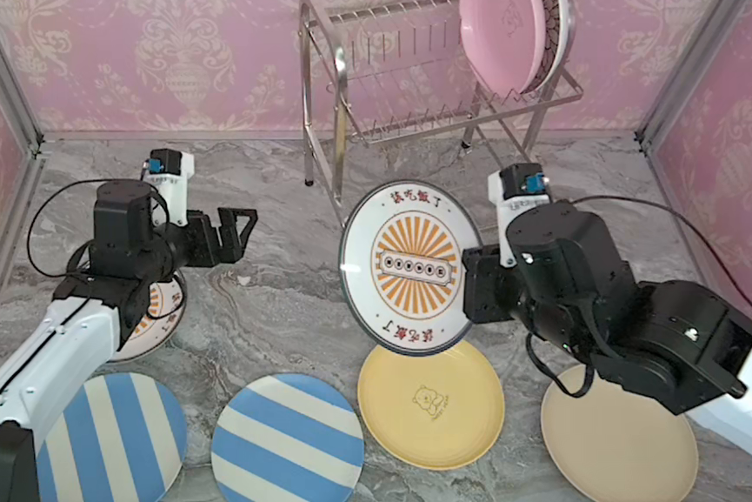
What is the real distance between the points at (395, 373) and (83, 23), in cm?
75.6
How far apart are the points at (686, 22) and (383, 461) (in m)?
0.861
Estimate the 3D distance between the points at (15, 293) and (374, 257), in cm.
60.4
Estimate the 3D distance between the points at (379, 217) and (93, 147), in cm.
68.4
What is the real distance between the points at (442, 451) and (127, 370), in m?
0.455
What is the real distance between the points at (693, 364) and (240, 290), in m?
0.697
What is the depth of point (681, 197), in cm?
118.5
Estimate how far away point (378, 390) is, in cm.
91.3
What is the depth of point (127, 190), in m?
0.694
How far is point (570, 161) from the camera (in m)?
1.200
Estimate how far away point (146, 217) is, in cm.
69.5
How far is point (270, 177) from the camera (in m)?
1.172
